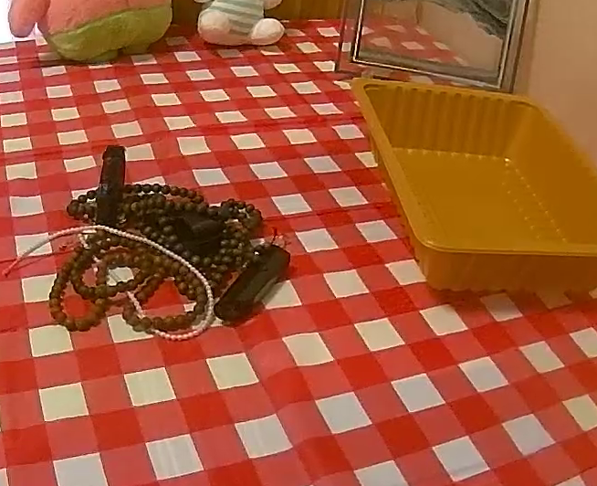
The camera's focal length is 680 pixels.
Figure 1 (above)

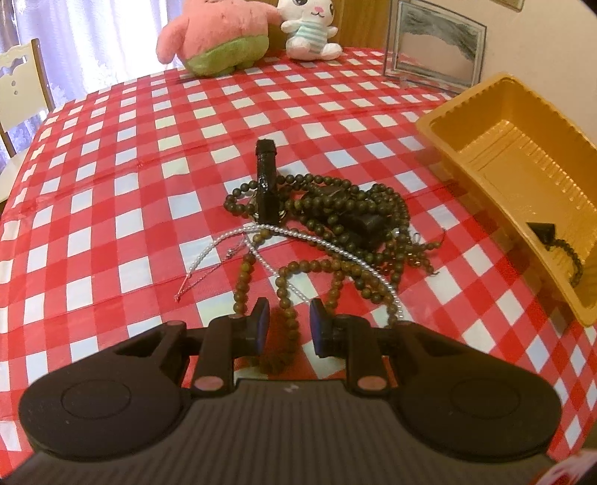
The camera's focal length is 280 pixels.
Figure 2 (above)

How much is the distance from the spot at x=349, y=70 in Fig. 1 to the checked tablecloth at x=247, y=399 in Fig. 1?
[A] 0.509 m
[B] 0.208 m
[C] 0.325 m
A
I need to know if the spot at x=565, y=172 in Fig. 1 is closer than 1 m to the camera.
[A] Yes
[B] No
A
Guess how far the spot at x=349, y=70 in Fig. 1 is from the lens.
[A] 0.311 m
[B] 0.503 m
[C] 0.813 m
C
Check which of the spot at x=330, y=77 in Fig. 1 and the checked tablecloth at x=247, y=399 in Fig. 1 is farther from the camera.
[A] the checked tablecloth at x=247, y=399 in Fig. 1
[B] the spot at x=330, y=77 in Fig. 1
B
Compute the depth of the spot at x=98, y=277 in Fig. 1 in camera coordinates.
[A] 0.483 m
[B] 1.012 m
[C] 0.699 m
A
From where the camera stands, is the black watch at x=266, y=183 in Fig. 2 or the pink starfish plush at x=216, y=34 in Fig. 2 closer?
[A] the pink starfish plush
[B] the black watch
B
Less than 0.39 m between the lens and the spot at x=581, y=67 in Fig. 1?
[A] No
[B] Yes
A
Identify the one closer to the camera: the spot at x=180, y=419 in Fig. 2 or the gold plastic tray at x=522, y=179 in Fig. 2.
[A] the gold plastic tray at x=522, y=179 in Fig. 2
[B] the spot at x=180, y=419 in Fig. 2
B
